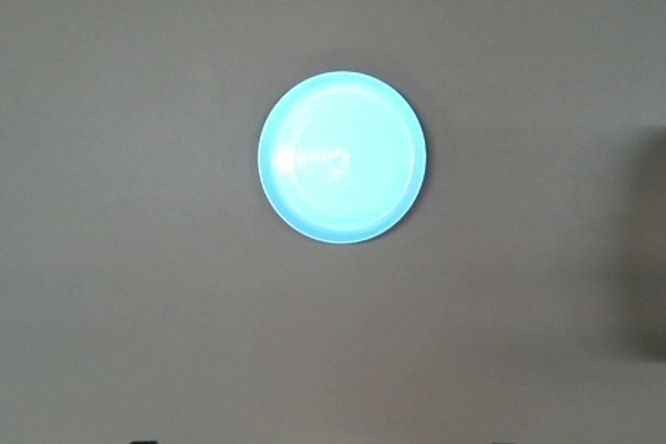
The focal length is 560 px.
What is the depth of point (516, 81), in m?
0.604
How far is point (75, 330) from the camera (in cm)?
68.6
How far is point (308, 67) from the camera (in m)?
0.625
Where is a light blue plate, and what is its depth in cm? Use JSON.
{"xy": [341, 142], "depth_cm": 62.2}
